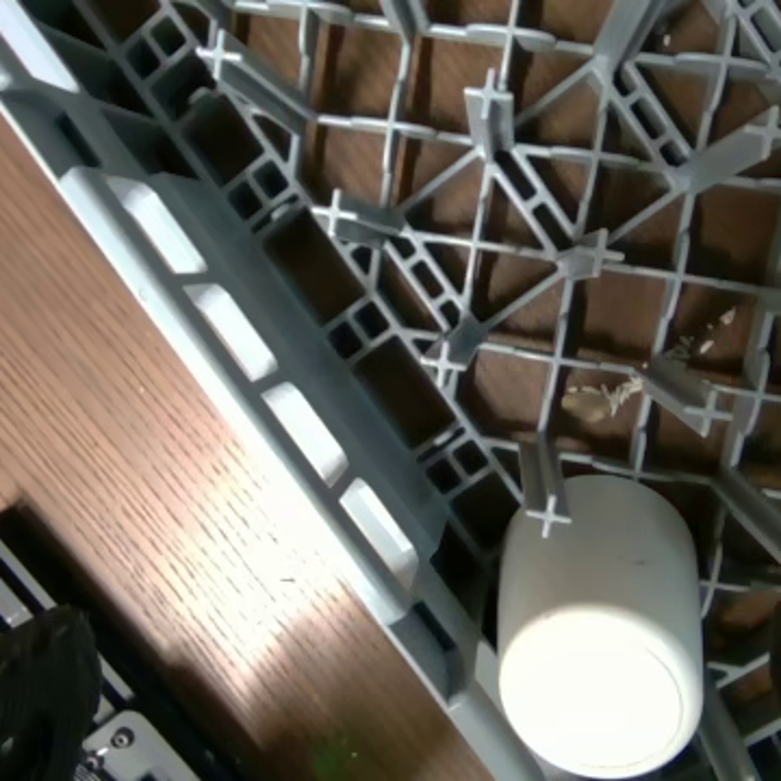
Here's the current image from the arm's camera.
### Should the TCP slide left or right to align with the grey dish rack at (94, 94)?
Left.

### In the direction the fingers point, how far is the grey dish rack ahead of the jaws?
0.196m.

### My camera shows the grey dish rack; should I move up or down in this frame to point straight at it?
Up.

